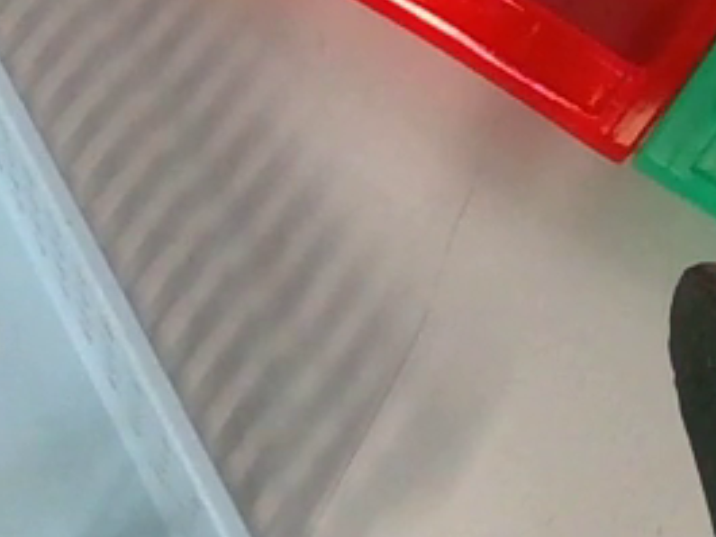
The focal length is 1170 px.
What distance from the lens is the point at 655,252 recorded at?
0.385m

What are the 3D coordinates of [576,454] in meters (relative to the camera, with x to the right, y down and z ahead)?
(0.065, 0.055, 0.359)

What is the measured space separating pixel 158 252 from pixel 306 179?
0.175 feet

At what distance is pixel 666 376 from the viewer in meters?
0.371

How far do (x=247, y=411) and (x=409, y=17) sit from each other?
0.432 feet

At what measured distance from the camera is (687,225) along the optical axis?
38.9cm

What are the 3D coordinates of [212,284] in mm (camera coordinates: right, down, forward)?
(-45, 4, 360)

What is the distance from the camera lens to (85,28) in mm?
382

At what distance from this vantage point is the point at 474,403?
1.181 ft

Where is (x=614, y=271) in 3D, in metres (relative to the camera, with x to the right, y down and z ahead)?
(0.083, 0.000, 0.380)

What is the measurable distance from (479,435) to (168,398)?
12.4cm

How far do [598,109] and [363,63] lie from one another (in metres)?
0.083

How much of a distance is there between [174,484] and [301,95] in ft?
0.465

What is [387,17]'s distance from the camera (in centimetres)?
36.9

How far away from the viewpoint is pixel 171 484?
30.5 cm

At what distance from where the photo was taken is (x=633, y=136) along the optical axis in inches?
13.93

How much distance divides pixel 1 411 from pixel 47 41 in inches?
4.87

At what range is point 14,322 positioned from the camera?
346mm
